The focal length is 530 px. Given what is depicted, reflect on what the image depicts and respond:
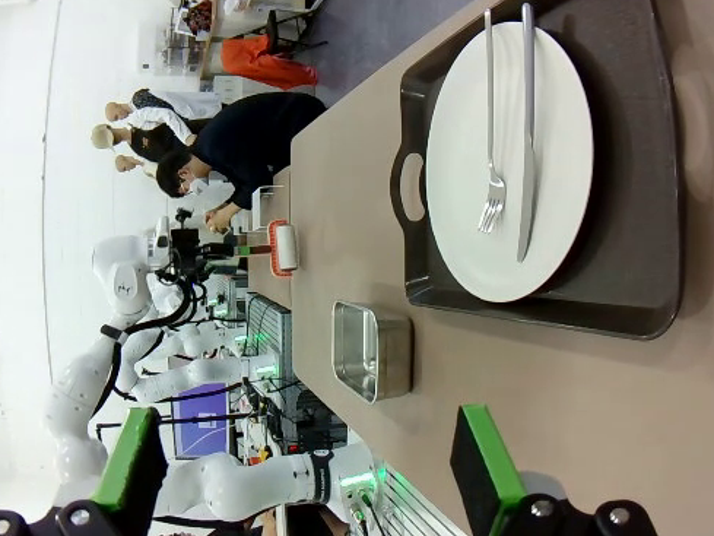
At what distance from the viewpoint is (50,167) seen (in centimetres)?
375.1

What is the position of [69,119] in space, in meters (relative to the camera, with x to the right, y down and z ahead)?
(-2.348, -1.248, 3.787)

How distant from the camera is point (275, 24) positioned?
3.977 metres

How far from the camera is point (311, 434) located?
7.696ft

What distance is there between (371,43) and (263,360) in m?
1.964

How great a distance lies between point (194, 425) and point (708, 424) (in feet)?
10.149

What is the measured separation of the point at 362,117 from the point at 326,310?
394mm

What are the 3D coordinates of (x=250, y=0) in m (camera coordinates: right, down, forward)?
(-0.848, -2.217, 3.928)

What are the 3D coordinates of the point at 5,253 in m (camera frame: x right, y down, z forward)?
(-2.861, -0.134, 3.646)

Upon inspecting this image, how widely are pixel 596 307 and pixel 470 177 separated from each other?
20.3 centimetres

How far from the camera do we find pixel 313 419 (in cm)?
256.3

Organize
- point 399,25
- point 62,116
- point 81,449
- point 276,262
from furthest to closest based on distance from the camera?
1. point 62,116
2. point 399,25
3. point 276,262
4. point 81,449

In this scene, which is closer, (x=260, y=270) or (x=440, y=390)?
(x=440, y=390)

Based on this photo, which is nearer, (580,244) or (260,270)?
(580,244)

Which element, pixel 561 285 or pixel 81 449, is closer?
pixel 561 285

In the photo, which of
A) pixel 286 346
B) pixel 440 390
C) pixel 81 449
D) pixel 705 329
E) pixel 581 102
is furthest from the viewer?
pixel 286 346

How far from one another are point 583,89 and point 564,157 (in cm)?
5.7

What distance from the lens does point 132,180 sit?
400.1cm

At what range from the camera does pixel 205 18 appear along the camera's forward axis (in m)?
3.906

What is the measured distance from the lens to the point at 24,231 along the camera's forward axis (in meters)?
3.696

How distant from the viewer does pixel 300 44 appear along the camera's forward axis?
4.184m

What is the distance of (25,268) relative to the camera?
146.27 inches

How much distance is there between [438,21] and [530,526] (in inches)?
97.47
